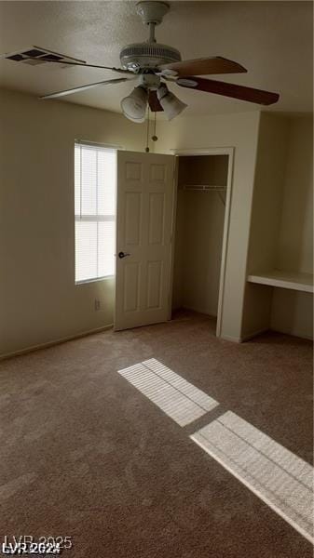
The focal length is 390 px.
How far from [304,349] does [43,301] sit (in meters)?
2.88

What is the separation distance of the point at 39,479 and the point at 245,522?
1.18 meters

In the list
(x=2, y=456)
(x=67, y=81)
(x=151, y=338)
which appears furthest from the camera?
(x=151, y=338)

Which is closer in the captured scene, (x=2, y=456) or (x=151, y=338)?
(x=2, y=456)

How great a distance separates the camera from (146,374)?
11.9ft

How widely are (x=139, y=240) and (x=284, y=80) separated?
2310 millimetres

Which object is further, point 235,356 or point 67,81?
point 235,356

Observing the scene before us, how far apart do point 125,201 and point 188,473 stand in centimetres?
290

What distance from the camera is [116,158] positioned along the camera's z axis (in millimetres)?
4227

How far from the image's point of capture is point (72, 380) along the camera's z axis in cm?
344

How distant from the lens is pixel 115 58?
2.42 m

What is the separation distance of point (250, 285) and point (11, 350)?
2.61 meters

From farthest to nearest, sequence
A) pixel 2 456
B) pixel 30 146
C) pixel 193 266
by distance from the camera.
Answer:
pixel 193 266 > pixel 30 146 > pixel 2 456

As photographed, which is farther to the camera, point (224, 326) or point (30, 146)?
point (224, 326)

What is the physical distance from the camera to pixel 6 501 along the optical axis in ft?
6.95

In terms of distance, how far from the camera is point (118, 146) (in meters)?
4.47

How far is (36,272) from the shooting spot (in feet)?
12.8

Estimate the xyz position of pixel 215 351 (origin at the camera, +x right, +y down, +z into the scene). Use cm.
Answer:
(63, 77, 420)

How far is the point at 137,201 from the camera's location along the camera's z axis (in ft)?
14.6

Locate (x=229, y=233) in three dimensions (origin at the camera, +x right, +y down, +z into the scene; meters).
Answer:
(0.80, -0.50, 4.32)

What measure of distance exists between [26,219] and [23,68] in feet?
4.51

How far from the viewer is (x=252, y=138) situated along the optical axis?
3971mm

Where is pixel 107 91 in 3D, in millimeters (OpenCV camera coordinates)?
(-420, -1597, 3334)
